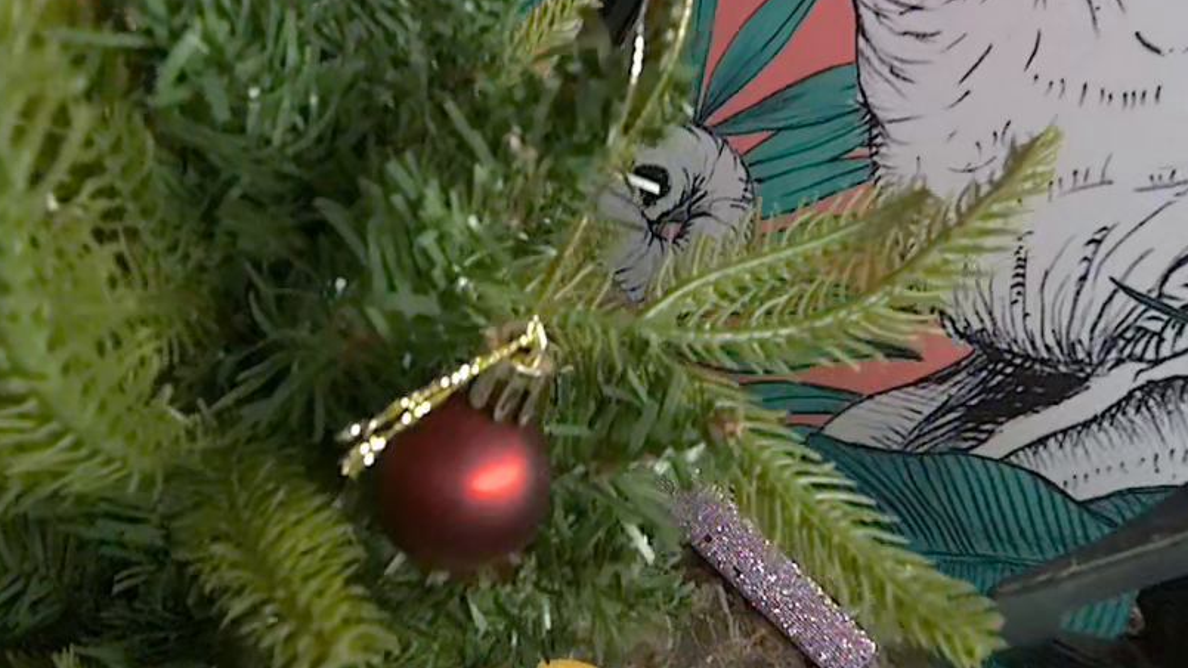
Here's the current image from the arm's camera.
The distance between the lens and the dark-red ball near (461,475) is 14 cm.
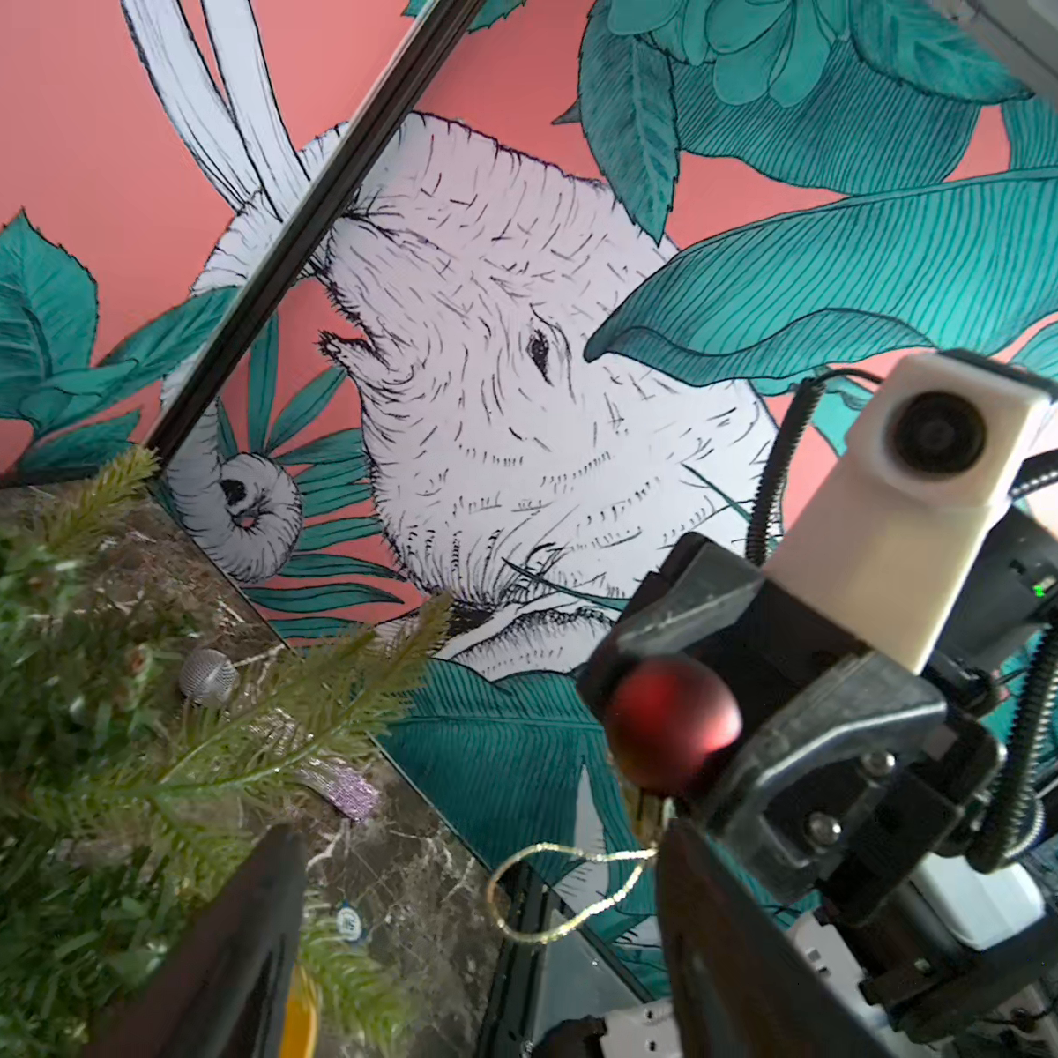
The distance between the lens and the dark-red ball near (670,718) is 11 cm.
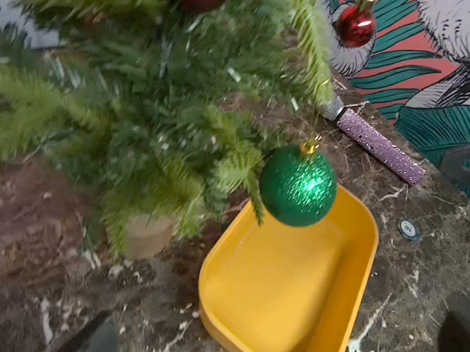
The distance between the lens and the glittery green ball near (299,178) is 22 cm.
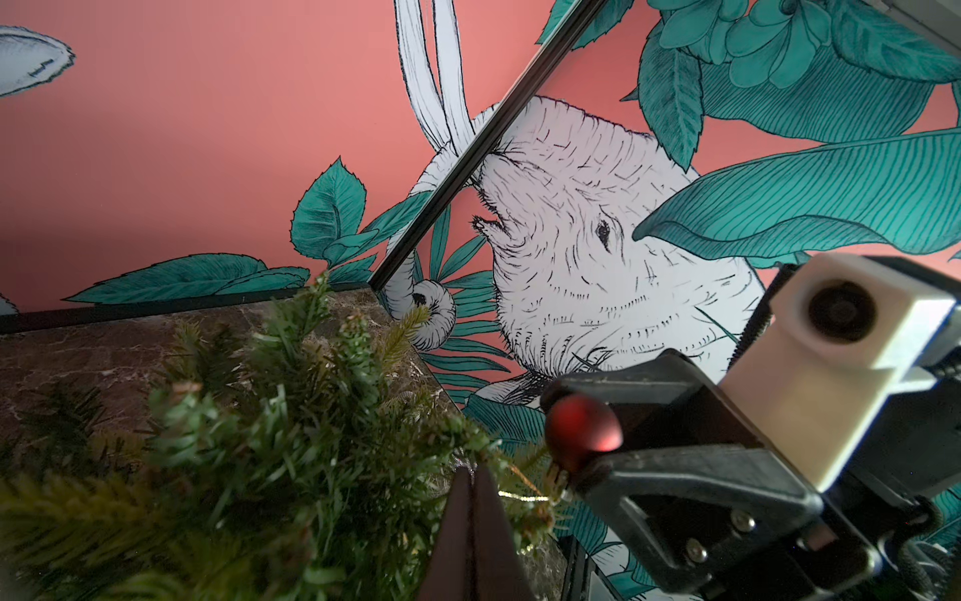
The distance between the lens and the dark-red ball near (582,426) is 11 cm.
